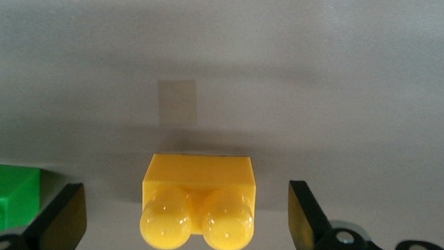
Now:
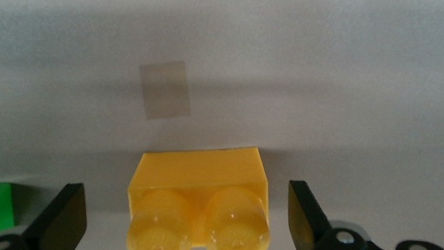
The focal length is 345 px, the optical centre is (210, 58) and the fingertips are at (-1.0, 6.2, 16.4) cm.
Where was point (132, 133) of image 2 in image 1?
[146, 135]
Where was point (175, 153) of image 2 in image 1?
[181, 156]
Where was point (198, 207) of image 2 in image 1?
[198, 201]
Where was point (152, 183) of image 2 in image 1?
[162, 178]
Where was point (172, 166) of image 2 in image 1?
[178, 166]
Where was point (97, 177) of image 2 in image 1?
[113, 170]
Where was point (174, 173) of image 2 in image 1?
[179, 172]
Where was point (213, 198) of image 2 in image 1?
[210, 195]
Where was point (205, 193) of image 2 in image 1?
[204, 191]
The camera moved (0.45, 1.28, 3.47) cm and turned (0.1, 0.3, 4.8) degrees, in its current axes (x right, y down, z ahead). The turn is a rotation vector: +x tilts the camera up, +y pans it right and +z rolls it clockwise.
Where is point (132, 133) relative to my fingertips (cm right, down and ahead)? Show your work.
Same point in image 1: (146, 135)
Lens distortion: small
Corrected for the turn = (146, 135) rotated by (-0.1, -0.3, -4.8) degrees = (151, 141)
Disparity in x = 151 - 132 = 19 px
Pixels from centre = 151 - 210 = -59 px
Depth = (focal length × move right - pixels from centre × move ahead) / disparity = (345 × 0.45 - (-59) × 3.47) / 19 = (155.25 - (-204.73)) / 19 = 359.98 / 19 = 18.9 cm
Right of the camera = (x - centre x) × depth / focal length = (132 - 210) × 18.9 / 345 = -4.3 cm
Down from the camera = (y - centre y) × depth / focal length = (133 - 58) × 18.9 / 345 = 4.1 cm
From the fingertips = (right, down, depth) - fingertips = (-4.3, 4.1, 18.9) - (-1.0, 6.2, 16.4) = (-3.3, -2.1, 2.5) cm
Between the fingers? no
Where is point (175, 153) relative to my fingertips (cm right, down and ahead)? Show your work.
Same point in image 1: (181, 156)
Lens distortion: small
Corrected for the turn = (181, 156) rotated by (-0.1, -0.3, -4.8) degrees = (188, 159)
Disparity in x = 188 - 175 = 13 px
Pixels from centre = 188 - 210 = -22 px
Depth = (focal length × move right - pixels from centre × move ahead) / disparity = (345 × 0.45 - (-22) × 3.47) / 13 = (155.25 - (-76.34)) / 13 = 231.59 / 13 = 17.8 cm
Right of the camera = (x - centre x) × depth / focal length = (175 - 210) × 17.8 / 345 = -1.8 cm
Down from the camera = (y - centre y) × depth / focal length = (153 - 58) × 17.8 / 345 = 4.9 cm
From the fingertips = (right, down, depth) - fingertips = (-1.8, 4.9, 17.8) - (-1.0, 6.2, 16.4) = (-0.8, -1.3, 1.4) cm
Between the fingers? maybe
